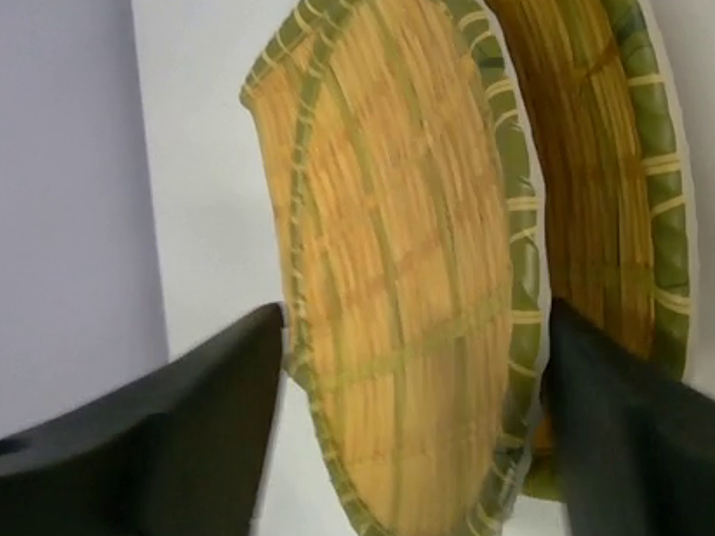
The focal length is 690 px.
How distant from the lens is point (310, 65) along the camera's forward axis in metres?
0.231

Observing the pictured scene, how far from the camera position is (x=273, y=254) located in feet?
1.180

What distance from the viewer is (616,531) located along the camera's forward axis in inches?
3.61

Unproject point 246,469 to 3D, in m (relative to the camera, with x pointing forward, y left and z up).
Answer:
(0.127, 0.019, -0.035)

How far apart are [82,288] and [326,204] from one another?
0.385m

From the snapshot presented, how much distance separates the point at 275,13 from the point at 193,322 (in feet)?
0.822

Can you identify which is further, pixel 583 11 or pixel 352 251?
pixel 352 251

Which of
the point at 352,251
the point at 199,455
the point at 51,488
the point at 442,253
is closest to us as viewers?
the point at 51,488

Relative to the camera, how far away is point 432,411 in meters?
0.174

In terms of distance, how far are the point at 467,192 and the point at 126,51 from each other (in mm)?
468

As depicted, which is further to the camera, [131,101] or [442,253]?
[131,101]

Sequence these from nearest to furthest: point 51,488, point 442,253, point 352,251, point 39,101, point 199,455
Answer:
1. point 51,488
2. point 199,455
3. point 442,253
4. point 352,251
5. point 39,101

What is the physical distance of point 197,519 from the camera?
103mm

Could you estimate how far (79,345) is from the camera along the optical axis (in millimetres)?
563

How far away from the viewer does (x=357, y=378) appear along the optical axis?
0.218 m

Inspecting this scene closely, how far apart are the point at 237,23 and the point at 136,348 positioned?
32.1 centimetres

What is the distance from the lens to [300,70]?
0.241 meters

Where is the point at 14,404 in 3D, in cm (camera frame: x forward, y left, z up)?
(54.7, 25.3, -10.1)

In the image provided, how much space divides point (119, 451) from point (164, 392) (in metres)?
0.019

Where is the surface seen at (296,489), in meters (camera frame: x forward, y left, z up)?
(0.386, 0.032, -0.120)

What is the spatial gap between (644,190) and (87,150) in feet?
1.631

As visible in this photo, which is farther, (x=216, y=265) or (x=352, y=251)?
(x=216, y=265)

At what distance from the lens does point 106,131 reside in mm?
549
